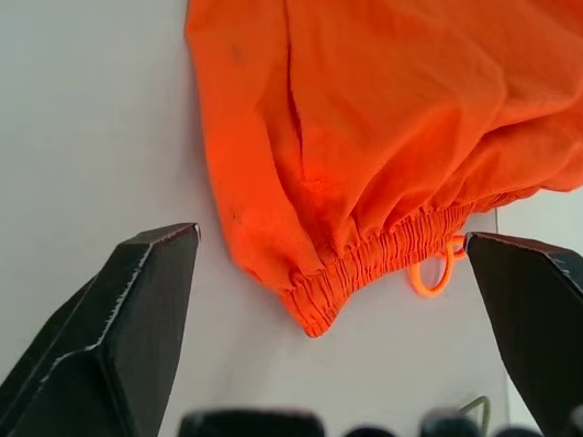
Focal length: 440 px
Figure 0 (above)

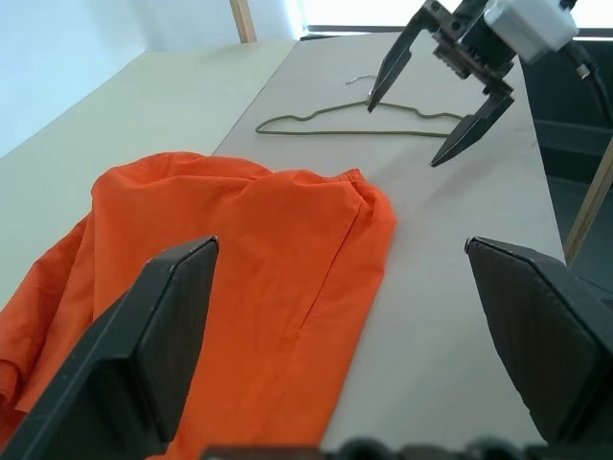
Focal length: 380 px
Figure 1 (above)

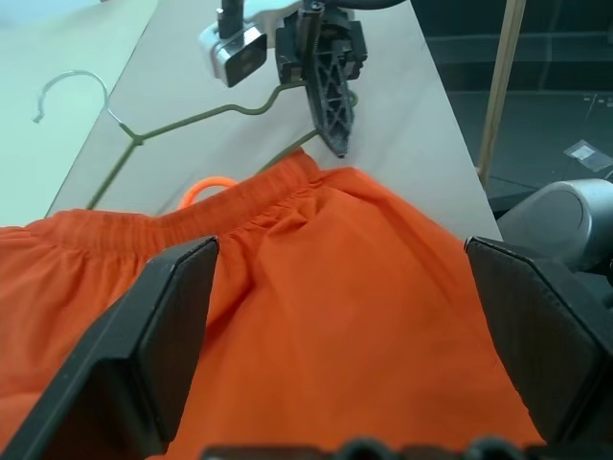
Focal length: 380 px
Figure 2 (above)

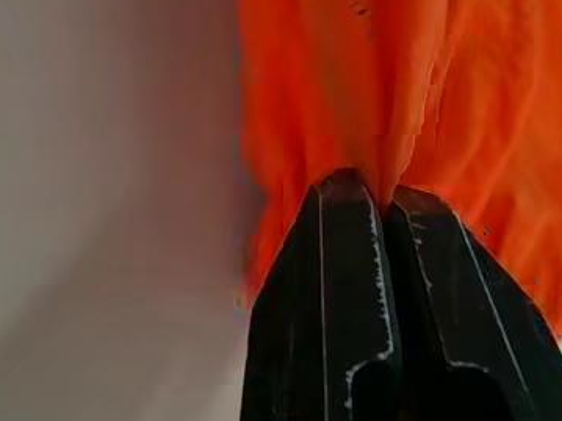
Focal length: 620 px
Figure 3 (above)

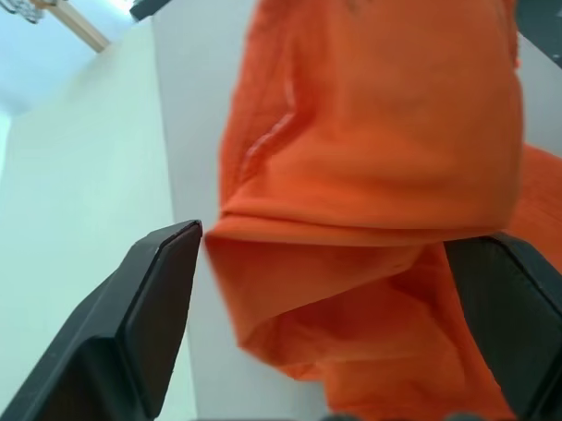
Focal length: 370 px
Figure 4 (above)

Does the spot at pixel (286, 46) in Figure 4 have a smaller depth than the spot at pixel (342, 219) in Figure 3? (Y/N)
N
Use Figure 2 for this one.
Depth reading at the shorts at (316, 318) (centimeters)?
22.9 cm
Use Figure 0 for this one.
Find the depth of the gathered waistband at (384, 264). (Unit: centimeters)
19.4 cm
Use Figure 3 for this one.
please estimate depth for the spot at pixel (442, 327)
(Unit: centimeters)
6.1 cm
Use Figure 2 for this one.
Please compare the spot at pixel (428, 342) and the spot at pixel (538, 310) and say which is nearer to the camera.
the spot at pixel (538, 310)
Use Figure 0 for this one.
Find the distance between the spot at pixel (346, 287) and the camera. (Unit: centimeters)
18.1 cm
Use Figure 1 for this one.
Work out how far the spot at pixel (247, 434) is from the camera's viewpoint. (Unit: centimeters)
23.3 cm
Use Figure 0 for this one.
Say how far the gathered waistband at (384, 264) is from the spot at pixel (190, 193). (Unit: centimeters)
9.0 cm
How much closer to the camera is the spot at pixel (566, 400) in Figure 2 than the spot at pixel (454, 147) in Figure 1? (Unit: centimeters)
29.4 cm
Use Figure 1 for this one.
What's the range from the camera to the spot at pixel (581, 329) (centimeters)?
6.2 cm
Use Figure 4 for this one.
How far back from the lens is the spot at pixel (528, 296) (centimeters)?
6.9 cm
